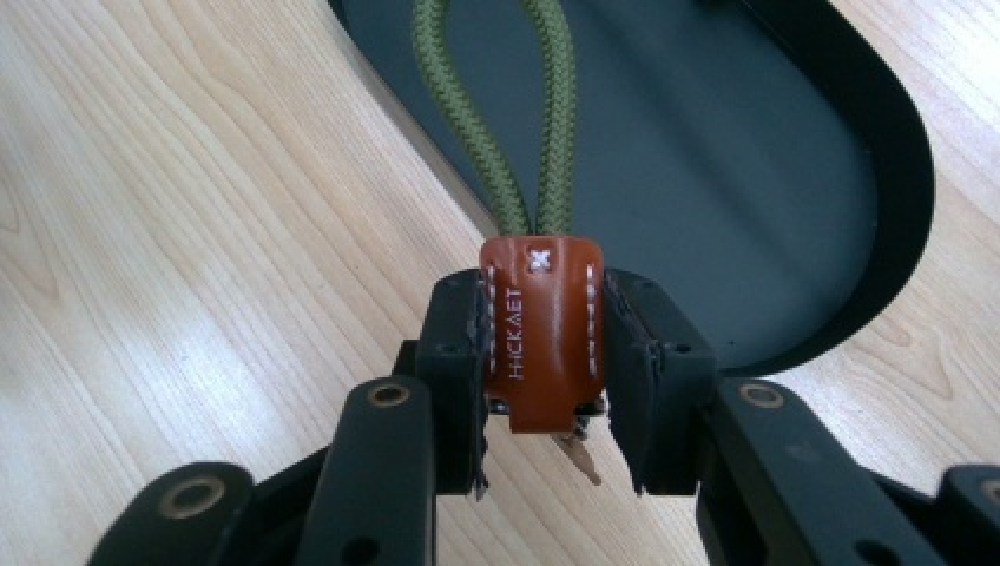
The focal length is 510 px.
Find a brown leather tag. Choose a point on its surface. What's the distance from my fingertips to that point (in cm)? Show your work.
Where the fingertips would meet: at (539, 312), depth ≈ 11.2 cm
Brown leather tag: at (543, 270), depth ≈ 9.6 cm
Ahead = object depth - fingertip depth = 9.6 - 11.2 = -1.6 cm
Right of the fingertips ≈ 0.0 cm
Down from the fingertips ≈ -0.9 cm
Distance = √(ahead² + right² + down²) = √((-1.6)² + 0.0² + (-0.9)²) = 1.8 cm
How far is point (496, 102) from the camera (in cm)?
23.5
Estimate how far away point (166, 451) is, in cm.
22.9
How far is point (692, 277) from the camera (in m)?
0.217
